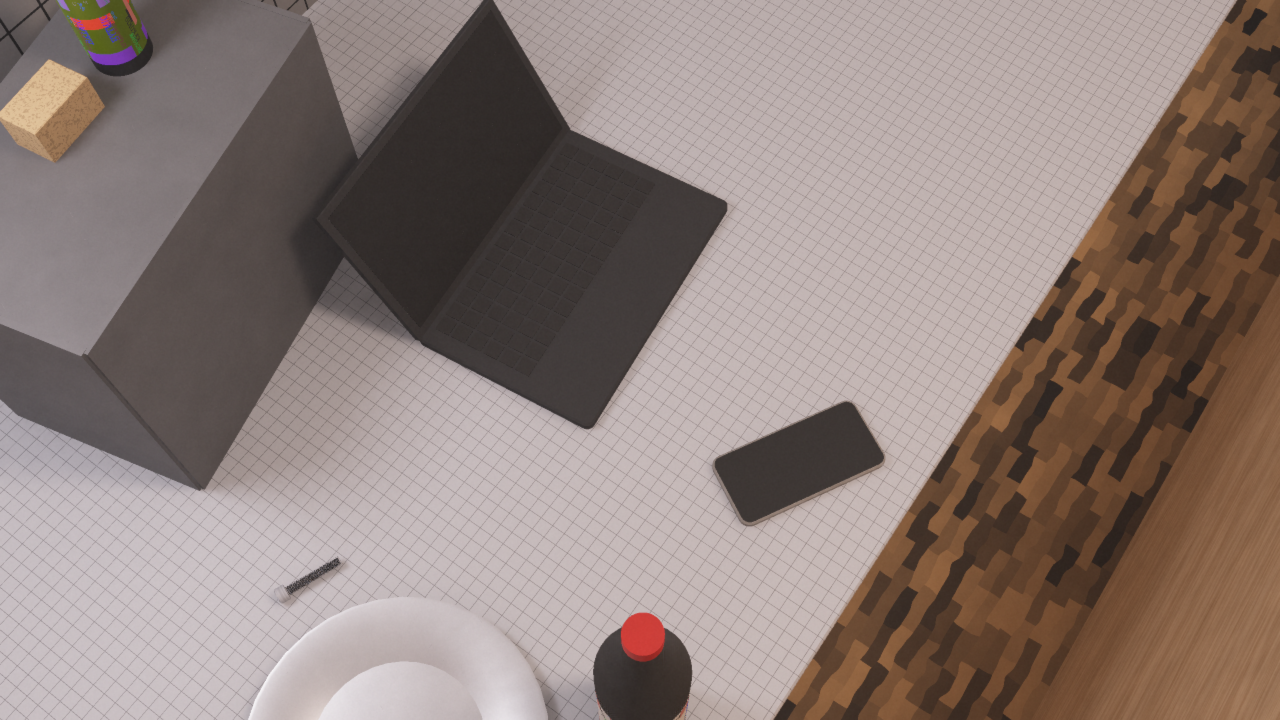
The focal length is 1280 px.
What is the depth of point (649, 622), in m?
0.88
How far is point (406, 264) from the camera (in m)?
1.27
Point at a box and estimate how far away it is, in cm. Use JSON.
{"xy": [51, 110], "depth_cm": 103.2}
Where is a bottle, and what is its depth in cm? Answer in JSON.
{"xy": [642, 672], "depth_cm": 91.6}
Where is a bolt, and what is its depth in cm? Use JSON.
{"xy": [297, 585], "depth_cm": 119.2}
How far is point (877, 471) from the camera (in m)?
1.25
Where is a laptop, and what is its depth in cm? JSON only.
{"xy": [516, 229], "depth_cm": 136.0}
